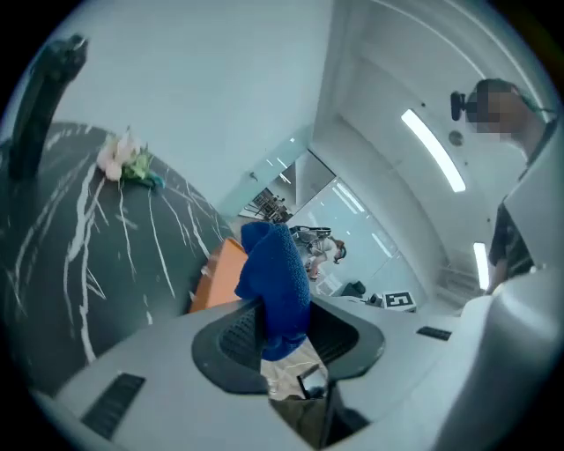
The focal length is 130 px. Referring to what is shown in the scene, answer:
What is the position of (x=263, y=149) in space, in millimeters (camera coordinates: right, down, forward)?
(-306, -1163, 1785)

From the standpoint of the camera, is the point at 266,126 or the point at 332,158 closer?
the point at 266,126

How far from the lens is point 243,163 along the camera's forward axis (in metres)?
1.73

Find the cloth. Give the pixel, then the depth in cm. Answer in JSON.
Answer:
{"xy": [275, 283], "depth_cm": 9.2}

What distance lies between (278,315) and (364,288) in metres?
3.22

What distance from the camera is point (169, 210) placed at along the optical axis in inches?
13.01

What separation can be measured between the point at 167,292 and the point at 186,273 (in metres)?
0.07

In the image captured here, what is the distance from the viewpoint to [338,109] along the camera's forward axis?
7.389 ft

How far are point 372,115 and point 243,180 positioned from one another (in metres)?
2.74

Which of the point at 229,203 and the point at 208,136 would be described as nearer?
the point at 208,136

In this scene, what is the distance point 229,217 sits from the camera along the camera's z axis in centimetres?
268.4

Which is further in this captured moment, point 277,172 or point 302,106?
point 277,172

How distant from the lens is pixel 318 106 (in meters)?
1.79

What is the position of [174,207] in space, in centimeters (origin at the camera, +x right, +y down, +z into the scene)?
(-36.2, -6.7, 36.0)

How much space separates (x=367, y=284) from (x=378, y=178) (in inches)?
94.39

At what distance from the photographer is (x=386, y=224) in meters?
2.51

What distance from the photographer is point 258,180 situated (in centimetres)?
239.7

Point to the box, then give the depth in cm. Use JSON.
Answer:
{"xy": [221, 274], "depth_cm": 27.5}

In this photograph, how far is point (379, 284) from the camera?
2.54 m
